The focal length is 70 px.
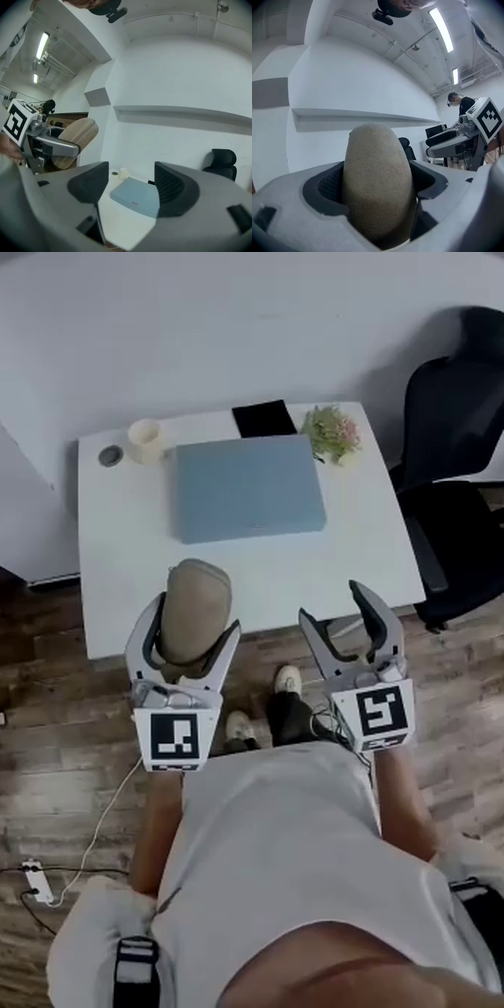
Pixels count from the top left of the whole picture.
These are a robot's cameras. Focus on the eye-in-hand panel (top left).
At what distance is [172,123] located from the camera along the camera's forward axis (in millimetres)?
698

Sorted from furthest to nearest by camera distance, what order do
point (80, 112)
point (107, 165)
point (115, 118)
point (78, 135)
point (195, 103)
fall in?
point (80, 112), point (115, 118), point (195, 103), point (78, 135), point (107, 165)

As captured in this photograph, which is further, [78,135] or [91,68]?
[91,68]

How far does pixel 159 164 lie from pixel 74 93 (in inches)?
88.21

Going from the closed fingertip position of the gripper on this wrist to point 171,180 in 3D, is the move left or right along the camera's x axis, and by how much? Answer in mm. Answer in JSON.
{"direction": "right", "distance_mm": 45}

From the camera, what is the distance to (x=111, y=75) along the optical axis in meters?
0.777

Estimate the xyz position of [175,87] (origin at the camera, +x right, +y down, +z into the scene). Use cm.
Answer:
(48.6, -37.4, 58.6)

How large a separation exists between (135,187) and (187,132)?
68.9 cm

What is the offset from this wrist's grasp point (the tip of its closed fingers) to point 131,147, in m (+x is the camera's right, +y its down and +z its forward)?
(0.066, 0.197, 0.727)

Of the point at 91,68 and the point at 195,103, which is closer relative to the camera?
the point at 195,103

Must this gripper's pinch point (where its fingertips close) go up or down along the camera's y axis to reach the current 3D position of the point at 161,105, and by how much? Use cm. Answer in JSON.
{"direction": "up", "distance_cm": 23.9}

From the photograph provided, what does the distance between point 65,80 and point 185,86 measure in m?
4.391

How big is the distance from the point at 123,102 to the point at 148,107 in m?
0.285

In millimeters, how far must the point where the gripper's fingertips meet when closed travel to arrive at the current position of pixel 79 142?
111

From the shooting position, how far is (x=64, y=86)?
235.3 centimetres

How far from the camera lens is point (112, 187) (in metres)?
0.483

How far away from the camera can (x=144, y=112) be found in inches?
33.77

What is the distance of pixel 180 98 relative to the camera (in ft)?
1.814

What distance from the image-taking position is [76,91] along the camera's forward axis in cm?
157.3

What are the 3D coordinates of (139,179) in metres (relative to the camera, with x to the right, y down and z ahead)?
(0.131, 0.561, 0.672)

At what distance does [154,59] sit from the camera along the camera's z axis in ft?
2.478

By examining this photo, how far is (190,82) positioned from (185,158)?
0.771 metres

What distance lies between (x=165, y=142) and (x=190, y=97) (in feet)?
1.677

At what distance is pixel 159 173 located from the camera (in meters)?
0.075

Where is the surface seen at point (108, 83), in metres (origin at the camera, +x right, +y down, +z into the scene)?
(-0.200, -0.478, 0.755)

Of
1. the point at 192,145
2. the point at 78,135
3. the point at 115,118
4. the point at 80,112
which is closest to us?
the point at 78,135

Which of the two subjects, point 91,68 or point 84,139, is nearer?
point 84,139
